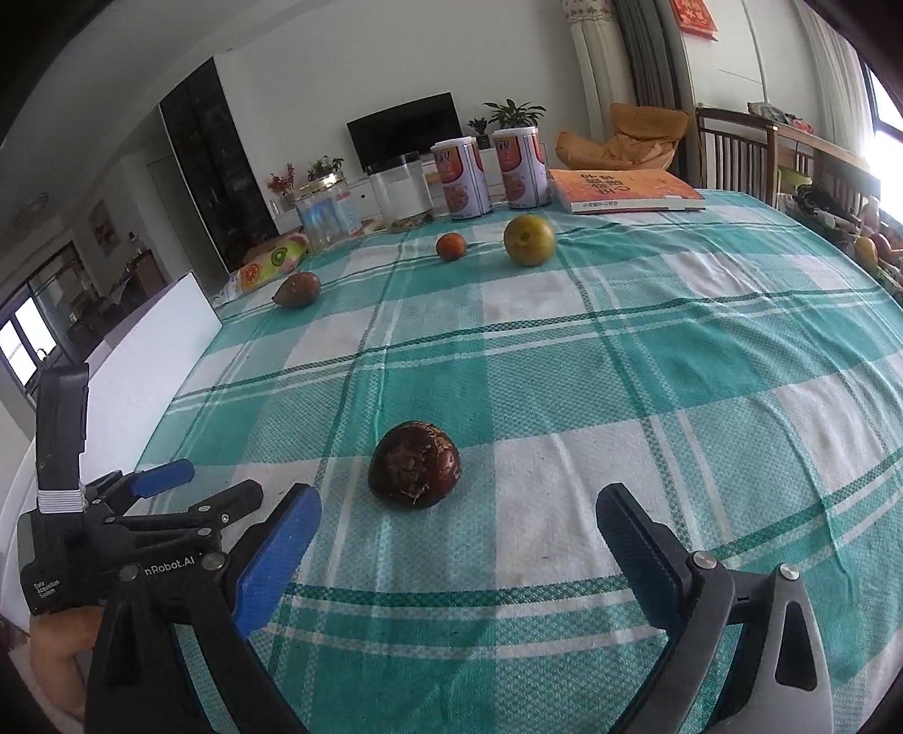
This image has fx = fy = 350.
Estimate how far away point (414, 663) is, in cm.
10.1
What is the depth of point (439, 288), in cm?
31.1
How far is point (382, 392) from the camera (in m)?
0.223
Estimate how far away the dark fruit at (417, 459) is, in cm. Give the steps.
True span ≈ 3.8 cm
Opposite edges: (405, 505), (427, 422)
Span in pixels = √((427 - 405)² + (505 - 422)²) = 86 px
Depth = focal length · true span / span in pixels = 350 · 3.8 / 86 = 15.5 cm
